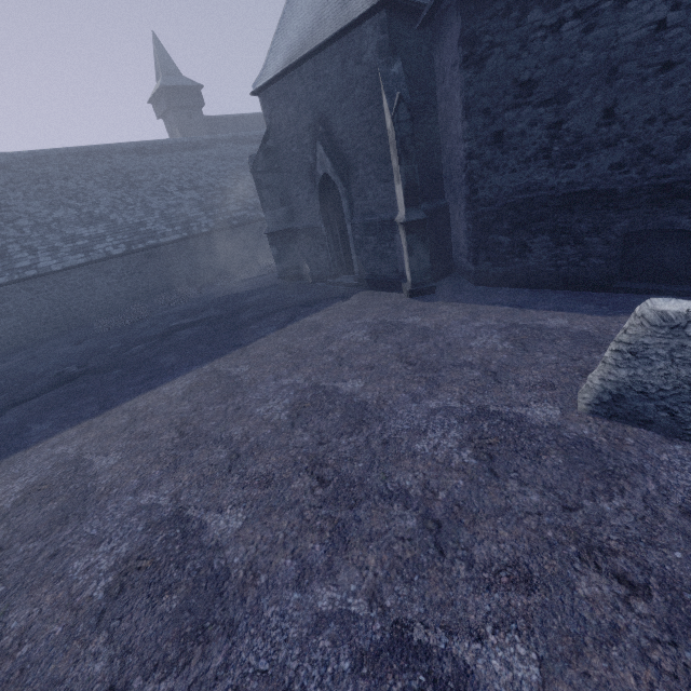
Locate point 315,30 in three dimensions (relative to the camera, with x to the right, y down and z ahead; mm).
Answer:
(-935, -9914, 10883)

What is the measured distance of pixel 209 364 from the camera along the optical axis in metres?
9.48

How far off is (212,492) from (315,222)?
38.6 ft

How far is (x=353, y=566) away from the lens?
3639 millimetres

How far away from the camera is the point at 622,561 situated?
3.17m

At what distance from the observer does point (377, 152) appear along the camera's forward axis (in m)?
10.8

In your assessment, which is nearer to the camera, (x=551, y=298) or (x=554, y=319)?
(x=554, y=319)

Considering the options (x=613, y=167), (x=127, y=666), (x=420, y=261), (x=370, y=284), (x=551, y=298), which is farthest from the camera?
(x=370, y=284)

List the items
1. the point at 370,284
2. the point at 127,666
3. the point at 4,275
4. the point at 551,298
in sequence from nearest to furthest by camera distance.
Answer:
the point at 127,666 < the point at 551,298 < the point at 370,284 < the point at 4,275

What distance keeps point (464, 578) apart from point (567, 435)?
97.8 inches

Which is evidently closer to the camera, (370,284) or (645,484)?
(645,484)

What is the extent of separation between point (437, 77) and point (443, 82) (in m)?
0.58

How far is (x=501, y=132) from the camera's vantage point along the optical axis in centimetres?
852

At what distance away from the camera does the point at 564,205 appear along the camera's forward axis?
324 inches

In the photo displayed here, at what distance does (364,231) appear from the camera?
40.2ft

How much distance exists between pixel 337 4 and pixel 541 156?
7680 mm

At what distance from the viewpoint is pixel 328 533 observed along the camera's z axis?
4043 mm

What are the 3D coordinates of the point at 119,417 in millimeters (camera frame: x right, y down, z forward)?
(-5082, 1613, 7762)

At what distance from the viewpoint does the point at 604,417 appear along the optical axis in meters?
4.79

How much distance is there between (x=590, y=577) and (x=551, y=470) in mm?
1266

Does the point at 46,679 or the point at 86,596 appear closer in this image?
the point at 46,679

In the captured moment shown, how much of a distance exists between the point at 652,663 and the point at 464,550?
57.7 inches

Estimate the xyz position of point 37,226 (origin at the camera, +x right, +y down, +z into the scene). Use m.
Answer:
(-15.60, -6.04, 17.48)
